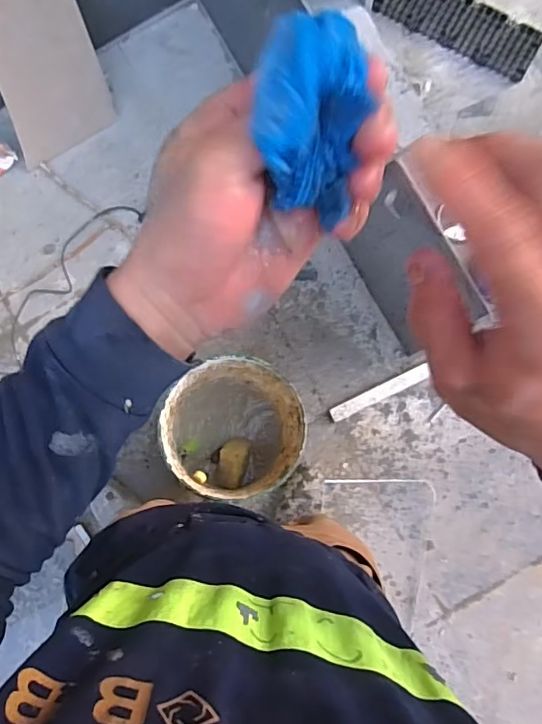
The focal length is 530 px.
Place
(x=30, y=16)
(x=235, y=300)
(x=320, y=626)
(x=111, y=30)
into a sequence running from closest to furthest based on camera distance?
(x=235, y=300) < (x=320, y=626) < (x=30, y=16) < (x=111, y=30)

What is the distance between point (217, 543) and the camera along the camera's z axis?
15.39 inches

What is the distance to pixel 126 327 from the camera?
0.805ft

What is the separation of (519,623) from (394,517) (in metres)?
0.453

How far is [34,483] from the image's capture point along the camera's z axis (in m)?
0.259

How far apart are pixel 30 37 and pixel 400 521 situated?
1407 millimetres

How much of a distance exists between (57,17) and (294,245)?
1.259 metres

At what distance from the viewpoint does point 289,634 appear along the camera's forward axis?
11.37 inches

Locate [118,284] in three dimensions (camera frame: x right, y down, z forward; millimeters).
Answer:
(-72, -32, 242)

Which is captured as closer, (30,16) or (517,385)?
(517,385)

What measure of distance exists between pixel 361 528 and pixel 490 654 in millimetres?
454

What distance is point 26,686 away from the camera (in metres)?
0.212

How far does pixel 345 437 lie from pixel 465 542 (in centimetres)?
42.2

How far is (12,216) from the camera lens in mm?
1394

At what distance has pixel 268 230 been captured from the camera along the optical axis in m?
0.263

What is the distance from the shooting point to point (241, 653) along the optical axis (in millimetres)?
264

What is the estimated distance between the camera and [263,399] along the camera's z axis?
1.242 meters

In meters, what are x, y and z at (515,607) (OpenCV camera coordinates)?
(0.636, 0.676, 1.438)

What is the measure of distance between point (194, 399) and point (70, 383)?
97.7cm

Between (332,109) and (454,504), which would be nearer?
(332,109)

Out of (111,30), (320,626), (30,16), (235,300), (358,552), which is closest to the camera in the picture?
(235,300)

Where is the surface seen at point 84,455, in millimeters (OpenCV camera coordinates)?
(-101, 53, 269)

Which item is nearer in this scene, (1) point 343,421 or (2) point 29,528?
(2) point 29,528
